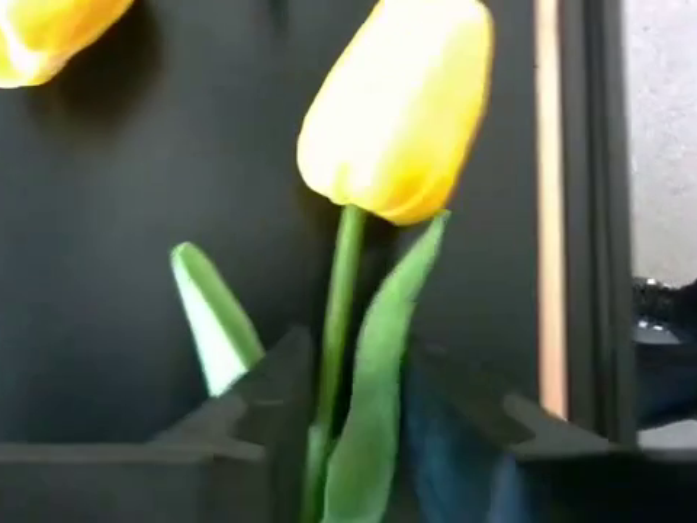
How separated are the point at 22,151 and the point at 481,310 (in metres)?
0.111

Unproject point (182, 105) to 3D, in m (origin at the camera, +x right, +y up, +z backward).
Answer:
(-0.039, 0.036, -0.106)

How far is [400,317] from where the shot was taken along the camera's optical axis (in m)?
0.097

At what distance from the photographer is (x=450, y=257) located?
11.5cm

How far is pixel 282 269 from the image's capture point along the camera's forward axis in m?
0.107

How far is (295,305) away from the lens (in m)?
0.107

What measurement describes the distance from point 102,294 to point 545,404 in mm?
106

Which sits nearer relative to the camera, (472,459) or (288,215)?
(472,459)

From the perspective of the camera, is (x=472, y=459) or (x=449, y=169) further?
(x=449, y=169)

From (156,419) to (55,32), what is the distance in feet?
0.267

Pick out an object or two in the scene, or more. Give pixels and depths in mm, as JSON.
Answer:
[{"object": "leaf", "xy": [382, 362], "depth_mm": 94}]

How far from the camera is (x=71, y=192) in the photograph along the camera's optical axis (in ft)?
0.325

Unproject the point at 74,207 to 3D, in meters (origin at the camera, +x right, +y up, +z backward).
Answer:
(-0.060, 0.012, -0.099)

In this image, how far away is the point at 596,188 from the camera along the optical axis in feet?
0.408

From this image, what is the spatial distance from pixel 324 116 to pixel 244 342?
4.6 centimetres

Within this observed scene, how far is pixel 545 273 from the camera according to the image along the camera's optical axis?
12.0 cm

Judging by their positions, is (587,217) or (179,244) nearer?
(179,244)

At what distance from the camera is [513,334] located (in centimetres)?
11.7
